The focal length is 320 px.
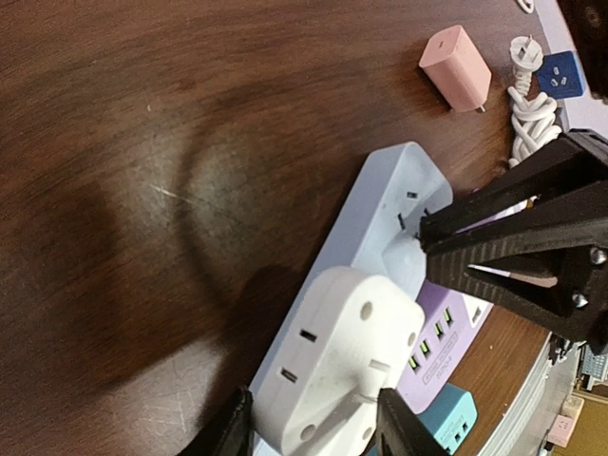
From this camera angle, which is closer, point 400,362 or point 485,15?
point 400,362

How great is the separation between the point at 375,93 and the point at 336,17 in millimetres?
46

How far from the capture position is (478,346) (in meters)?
0.237

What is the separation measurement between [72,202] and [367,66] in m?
0.150

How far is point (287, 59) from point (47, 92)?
0.324 ft

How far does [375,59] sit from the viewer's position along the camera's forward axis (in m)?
0.155

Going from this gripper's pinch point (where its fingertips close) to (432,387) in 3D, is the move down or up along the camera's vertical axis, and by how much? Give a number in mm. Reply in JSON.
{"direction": "down", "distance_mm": 27}

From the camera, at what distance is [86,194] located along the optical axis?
9.0 centimetres

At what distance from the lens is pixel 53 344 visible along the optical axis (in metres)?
0.083

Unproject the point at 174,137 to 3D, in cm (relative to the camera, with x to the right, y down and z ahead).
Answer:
(-5.0, -3.6, 10.5)

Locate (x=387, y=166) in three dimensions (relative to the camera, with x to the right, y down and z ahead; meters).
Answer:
(0.032, -0.030, 0.131)

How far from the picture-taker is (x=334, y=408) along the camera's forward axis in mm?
86

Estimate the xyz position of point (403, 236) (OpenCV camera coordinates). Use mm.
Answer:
(38, -1, 131)

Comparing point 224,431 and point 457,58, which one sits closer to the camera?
point 224,431

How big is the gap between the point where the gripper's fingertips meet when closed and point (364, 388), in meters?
0.016

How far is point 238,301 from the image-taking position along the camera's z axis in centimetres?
12.3

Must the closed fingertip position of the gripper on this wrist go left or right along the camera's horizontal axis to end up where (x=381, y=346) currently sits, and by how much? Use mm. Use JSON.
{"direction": "right", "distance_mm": 21}

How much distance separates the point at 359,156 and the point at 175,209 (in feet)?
0.293

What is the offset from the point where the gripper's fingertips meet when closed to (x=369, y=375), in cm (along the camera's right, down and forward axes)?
(1.7, -0.9, 0.1)

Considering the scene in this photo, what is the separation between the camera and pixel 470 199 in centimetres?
11.5

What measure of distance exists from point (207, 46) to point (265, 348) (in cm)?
12.7

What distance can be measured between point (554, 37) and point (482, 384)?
1.838ft

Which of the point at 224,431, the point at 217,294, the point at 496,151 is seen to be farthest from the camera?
the point at 496,151

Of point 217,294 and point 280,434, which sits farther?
point 217,294

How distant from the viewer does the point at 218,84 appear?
111 mm

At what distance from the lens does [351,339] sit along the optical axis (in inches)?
3.34

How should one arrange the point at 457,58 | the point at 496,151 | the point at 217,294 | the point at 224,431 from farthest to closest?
the point at 496,151 > the point at 457,58 > the point at 217,294 > the point at 224,431
